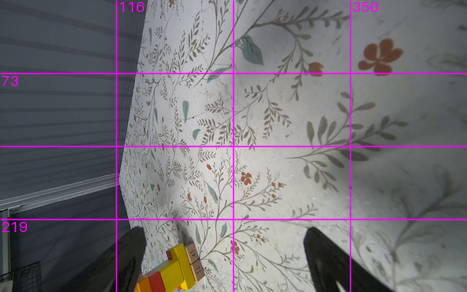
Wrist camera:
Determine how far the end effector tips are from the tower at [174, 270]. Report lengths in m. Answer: Approx. 0.224 m
